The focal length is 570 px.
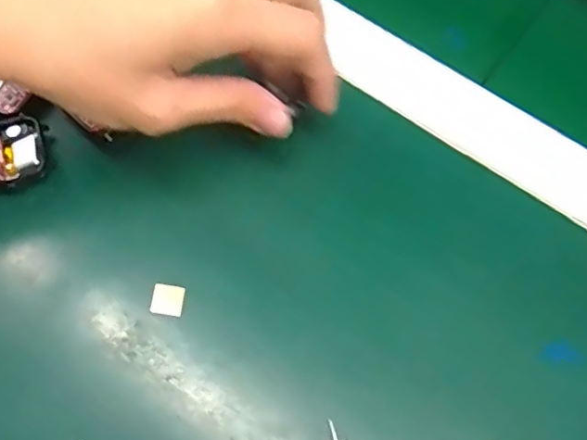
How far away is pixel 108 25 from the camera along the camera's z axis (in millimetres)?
227

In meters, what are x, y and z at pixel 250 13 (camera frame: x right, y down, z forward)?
(-0.020, -0.083, 0.249)

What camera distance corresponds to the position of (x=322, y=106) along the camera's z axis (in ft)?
1.01

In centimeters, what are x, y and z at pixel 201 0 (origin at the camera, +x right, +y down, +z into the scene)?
(-3.8, -8.6, 23.8)

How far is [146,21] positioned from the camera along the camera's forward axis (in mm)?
231

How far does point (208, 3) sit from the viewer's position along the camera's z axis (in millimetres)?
239

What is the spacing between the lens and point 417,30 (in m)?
1.04

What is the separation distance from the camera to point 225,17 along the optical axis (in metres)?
0.24

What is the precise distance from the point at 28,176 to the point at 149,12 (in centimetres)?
11.7

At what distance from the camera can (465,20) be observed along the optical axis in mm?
1017

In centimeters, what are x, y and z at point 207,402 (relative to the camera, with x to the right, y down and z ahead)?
(-4.2, 8.8, 26.5)

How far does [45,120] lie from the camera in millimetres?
311

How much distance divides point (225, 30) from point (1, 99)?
0.489ft

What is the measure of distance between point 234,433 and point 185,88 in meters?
0.16

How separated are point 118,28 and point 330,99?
0.382ft

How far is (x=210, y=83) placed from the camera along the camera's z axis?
0.27 metres
